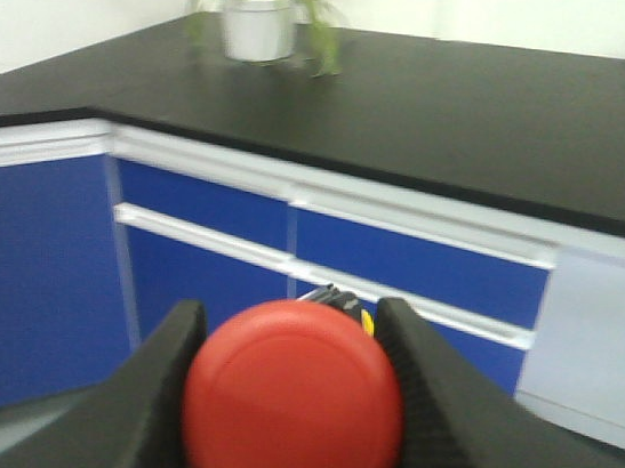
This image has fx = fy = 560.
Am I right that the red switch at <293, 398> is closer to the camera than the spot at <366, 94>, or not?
Yes
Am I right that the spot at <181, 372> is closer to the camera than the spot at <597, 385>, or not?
Yes
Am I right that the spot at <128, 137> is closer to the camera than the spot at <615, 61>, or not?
Yes
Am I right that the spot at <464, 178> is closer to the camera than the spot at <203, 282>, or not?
Yes
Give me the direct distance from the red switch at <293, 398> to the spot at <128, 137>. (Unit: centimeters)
102.3 centimeters
